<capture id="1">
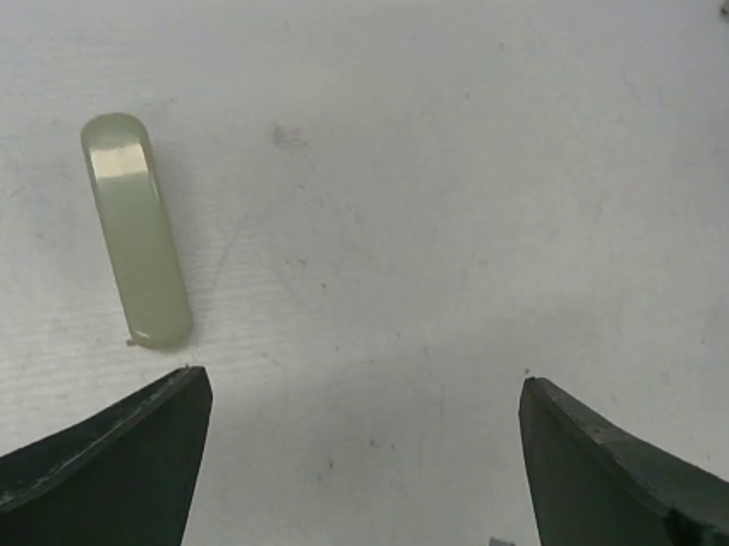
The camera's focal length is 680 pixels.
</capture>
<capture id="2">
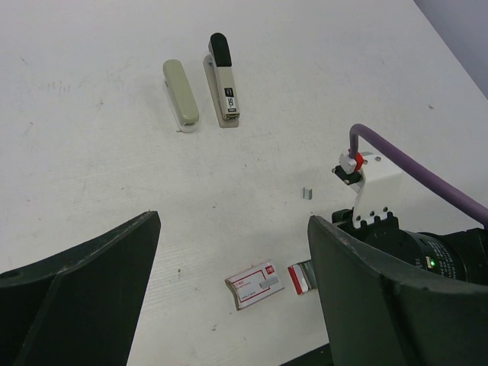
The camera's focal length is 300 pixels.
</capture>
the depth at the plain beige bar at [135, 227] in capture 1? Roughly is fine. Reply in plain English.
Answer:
The camera sees the plain beige bar at [135, 227] in capture 1 at a depth of 0.29 m.
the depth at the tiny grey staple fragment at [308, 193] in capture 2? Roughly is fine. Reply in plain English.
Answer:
The scene depth at the tiny grey staple fragment at [308, 193] in capture 2 is 0.47 m.
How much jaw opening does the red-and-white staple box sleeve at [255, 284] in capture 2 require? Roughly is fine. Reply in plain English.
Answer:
The physical width of the red-and-white staple box sleeve at [255, 284] in capture 2 comes out to 0.04 m.
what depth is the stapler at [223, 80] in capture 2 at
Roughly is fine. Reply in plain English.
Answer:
The stapler at [223, 80] in capture 2 appears at a camera distance of 0.46 m.
